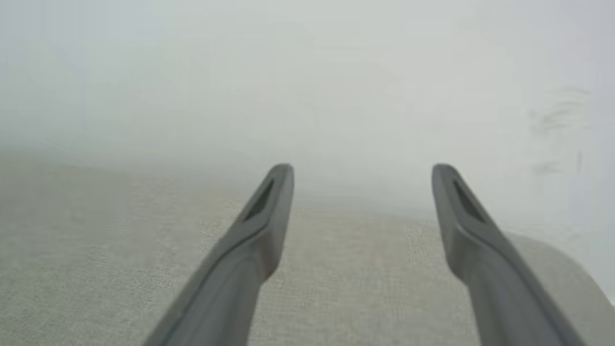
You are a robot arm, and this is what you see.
- Please tell me the depth of pixel <131, 159> as seen from the camera. (Unit: m)
= 0.707
- How far into the scene is pixel <529, 138>, counting from the camera (m)?
= 0.528
- Distance of pixel <168, 224> from the lens (m)?
= 0.406
- How much distance separates the camera from pixel <270, 309> (m)?
= 0.314
- Which is farther out, pixel <461, 251> or pixel <300, 339>?
= pixel <300, 339>
